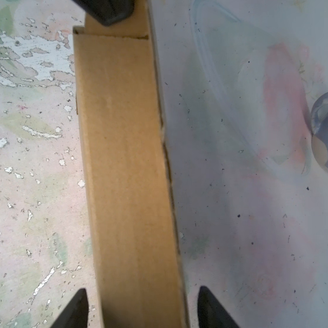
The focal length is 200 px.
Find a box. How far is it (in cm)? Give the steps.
Pixel: (128, 152)
Edges: (86, 184), (169, 175)
Span in the image = sqrt((169 - 86)^2 + (184 - 175)^2) = 83 px
Physical span ≈ 3.8 cm
Distance = focal length * physical span / span in the image = 200 * 3.8 / 83 = 9.2 cm
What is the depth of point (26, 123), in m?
0.219
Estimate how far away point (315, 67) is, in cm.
30.5
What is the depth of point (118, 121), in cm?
9.0
